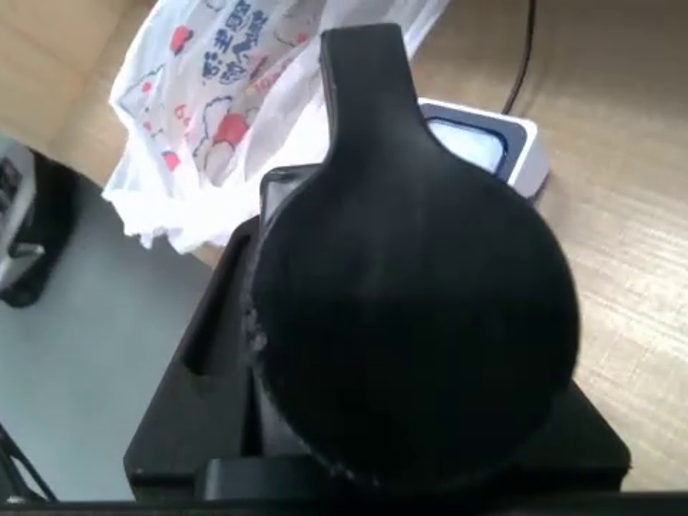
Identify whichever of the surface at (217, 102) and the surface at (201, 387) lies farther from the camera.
The surface at (217, 102)

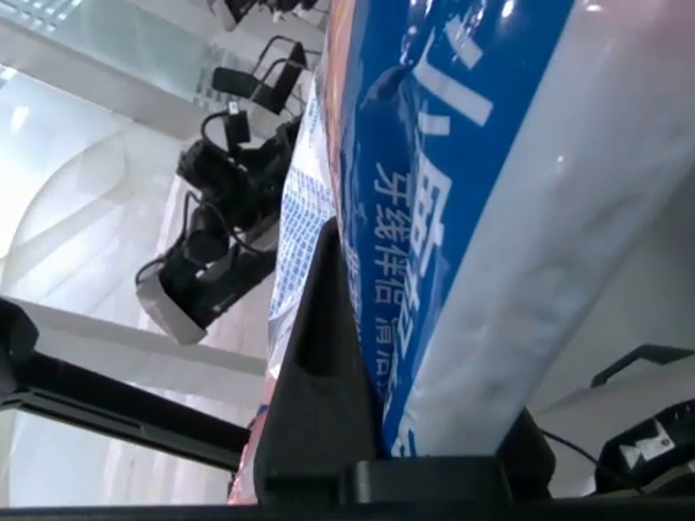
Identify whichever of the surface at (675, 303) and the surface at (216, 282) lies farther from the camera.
The surface at (675, 303)

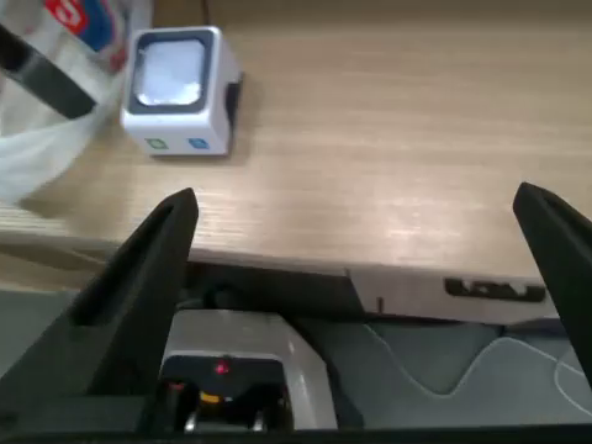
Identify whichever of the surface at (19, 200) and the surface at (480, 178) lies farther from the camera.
The surface at (19, 200)

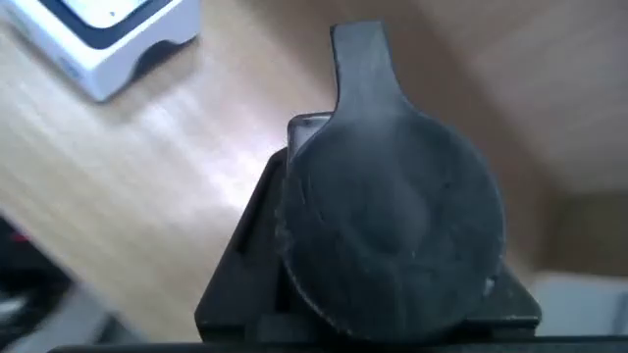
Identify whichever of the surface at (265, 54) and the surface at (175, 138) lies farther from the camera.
The surface at (265, 54)

